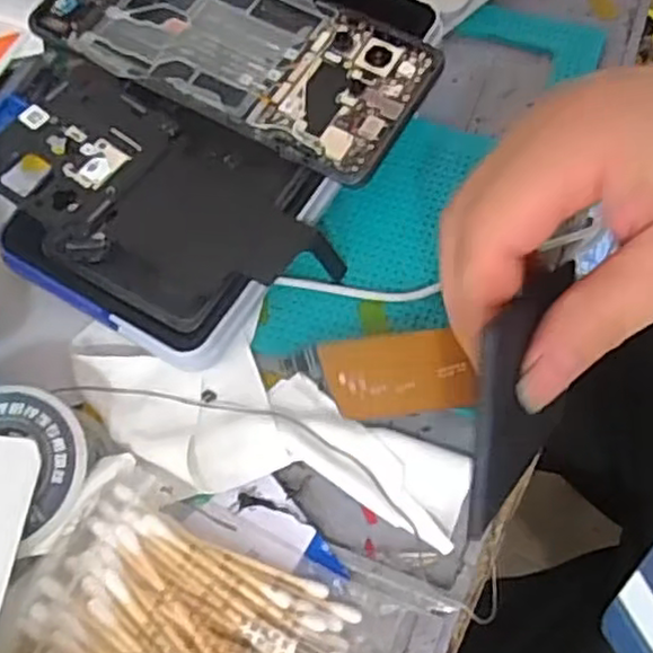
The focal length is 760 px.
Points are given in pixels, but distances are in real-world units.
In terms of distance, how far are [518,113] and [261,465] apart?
193mm

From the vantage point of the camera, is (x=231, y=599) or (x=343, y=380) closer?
(x=231, y=599)

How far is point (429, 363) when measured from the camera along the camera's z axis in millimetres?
269

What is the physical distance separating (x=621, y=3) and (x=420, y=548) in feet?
0.904

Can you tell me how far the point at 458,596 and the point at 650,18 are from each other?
0.925 feet

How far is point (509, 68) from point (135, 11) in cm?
16.6

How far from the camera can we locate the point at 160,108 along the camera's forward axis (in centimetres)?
31.5

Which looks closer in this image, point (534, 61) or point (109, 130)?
point (109, 130)

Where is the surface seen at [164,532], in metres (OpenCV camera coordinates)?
(-0.052, 0.067, 0.258)

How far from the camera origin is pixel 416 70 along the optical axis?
30.5cm

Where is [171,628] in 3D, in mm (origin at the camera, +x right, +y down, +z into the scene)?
(-46, 92, 242)

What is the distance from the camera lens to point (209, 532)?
0.266m

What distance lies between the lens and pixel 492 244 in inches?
8.19

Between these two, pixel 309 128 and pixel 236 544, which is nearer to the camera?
pixel 236 544

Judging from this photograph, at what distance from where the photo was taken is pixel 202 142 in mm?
312

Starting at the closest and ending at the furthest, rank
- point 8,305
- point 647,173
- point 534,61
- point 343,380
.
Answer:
point 647,173 → point 343,380 → point 8,305 → point 534,61

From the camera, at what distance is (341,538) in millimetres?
267

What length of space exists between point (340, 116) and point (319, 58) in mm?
30

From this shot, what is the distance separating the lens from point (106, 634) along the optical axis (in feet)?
0.795

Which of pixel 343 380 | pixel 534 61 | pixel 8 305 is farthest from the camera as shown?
pixel 534 61

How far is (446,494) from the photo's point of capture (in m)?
0.268

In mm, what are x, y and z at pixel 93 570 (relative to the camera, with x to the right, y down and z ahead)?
(-72, 76, 252)

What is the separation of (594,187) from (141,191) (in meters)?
0.176
